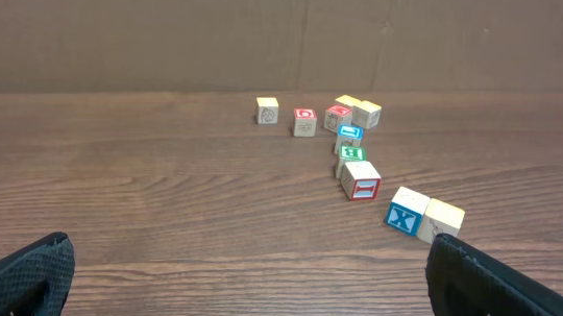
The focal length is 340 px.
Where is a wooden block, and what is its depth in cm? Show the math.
Pixel: (409, 203)
Opposite edges: (399, 229), (414, 191)
Apparent span = √((414 − 399)² + (229 − 191)²) = 41 px
True span ≈ 4.0 cm
Depth = focal length × true span ÷ apparent span = 340 × 4.0 ÷ 41 = 33.2 cm
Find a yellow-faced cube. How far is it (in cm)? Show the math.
Pixel: (268, 104)
Opposite edges: (267, 97), (267, 123)
Apparent span = 123 − 97 = 26 px
True span ≈ 3.9 cm
Depth = focal length × true span ÷ apparent span = 340 × 3.9 ÷ 26 = 51.0 cm
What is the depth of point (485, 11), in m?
0.591
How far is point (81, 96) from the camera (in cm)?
58.1
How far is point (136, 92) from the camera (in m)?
0.607
